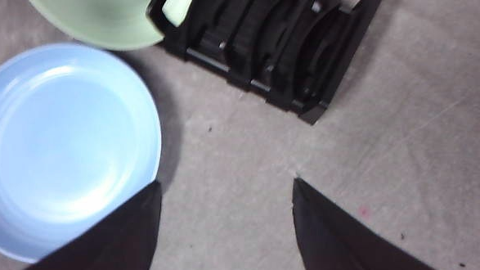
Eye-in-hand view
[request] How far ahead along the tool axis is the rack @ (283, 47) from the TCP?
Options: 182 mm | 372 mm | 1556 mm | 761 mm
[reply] 182 mm
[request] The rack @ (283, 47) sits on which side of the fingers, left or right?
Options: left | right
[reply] right
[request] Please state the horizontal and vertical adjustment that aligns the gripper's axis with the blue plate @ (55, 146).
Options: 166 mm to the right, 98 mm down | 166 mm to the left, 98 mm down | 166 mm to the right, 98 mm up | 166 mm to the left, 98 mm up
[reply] 166 mm to the left, 98 mm down
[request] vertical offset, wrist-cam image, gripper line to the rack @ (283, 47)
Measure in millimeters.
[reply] 8 mm up.
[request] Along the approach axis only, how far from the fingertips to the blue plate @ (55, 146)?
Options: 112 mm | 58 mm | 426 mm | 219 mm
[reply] 219 mm
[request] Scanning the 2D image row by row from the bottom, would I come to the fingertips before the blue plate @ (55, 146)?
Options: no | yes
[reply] yes
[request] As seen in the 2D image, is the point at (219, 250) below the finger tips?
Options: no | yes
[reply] yes
